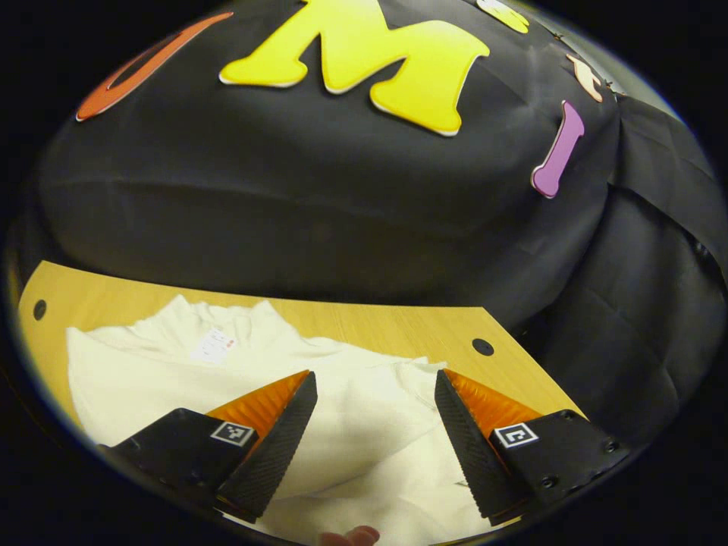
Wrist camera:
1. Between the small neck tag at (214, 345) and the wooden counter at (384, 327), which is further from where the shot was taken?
the wooden counter
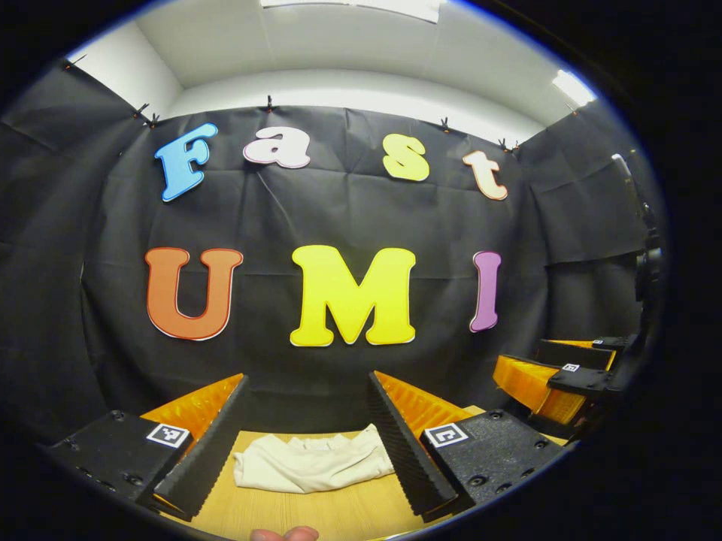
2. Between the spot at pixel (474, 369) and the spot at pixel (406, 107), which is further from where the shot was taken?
the spot at pixel (406, 107)
